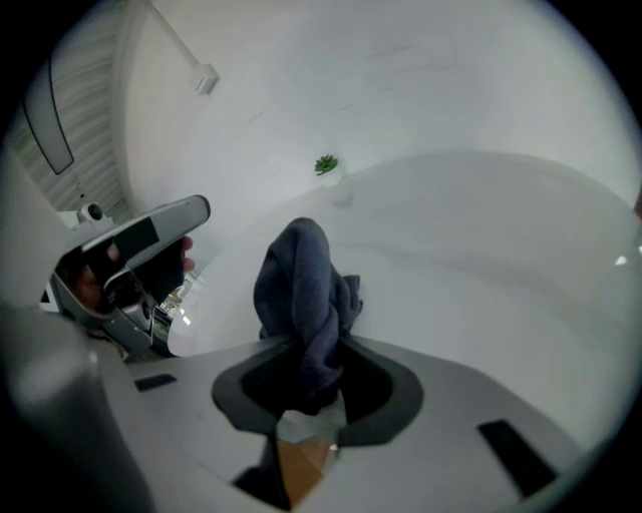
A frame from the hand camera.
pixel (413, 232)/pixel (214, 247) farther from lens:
Pixel (214, 247).
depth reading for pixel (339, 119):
31.5cm.
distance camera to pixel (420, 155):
30.4cm.
